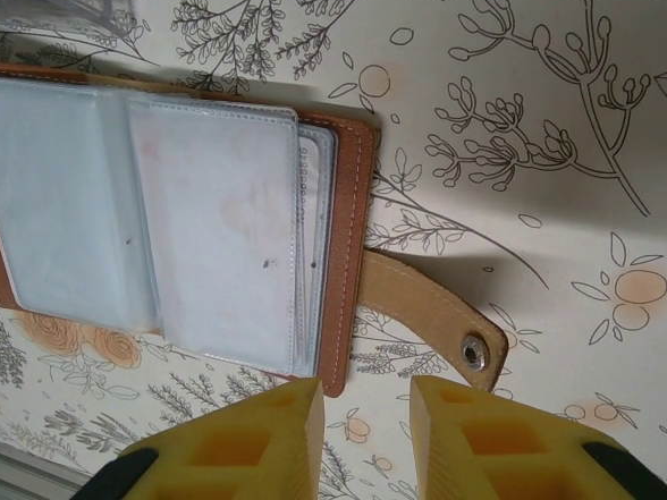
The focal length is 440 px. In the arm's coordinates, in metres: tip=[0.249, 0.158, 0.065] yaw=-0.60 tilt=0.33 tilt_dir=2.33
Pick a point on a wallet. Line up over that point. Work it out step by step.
Wallet: at (195, 217)
Going straight down, the gripper lands at: (415, 286)
Error right in the image ≈ -0.073 m
Error up in the image ≈ 0.018 m
Image right, in the arm's axes = (cos(yaw), sin(yaw)) = (cos(-0.60), sin(-0.60)) = (0.825, -0.565)
Image up, in the arm's axes = (-sin(yaw), cos(yaw)) = (0.565, 0.825)
Move = error right · image right + error up · image up = -0.073 · (0.825, -0.565) + 0.018 · (0.565, 0.825) = (-0.050, 0.056) m
Target = tip + move = (0.249, 0.158) + (-0.050, 0.056) = (0.199, 0.214) m
Length of the move = √((-0.050)² + 0.056²) = 0.075 m
Lined up before moving (within 0.02 m)? 0.075 ≥ 0.02, so no
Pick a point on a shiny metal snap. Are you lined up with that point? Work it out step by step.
Shiny metal snap: at (475, 352)
Going straight down, the gripper lands at: (415, 286)
Error right in the image ≈ 0.021 m
Error up in the image ≈ -0.009 m
Image right, in the arm's axes = (cos(yaw), sin(yaw)) = (cos(-0.60), sin(-0.60)) = (0.825, -0.565)
Image up, in the arm's axes = (-sin(yaw), cos(yaw)) = (0.565, 0.825)
Move = error right · image right + error up · image up = 0.021 · (0.825, -0.565) + (-0.009) · (0.565, 0.825) = (0.012, -0.019) m
Target = tip + move = (0.249, 0.158) + (0.012, -0.019) = (0.261, 0.139) m
Length of the move = √(0.012² + (-0.019)²) = 0.022 m
Lined up (within 0.02 m)? 0.022 ≥ 0.02, so no
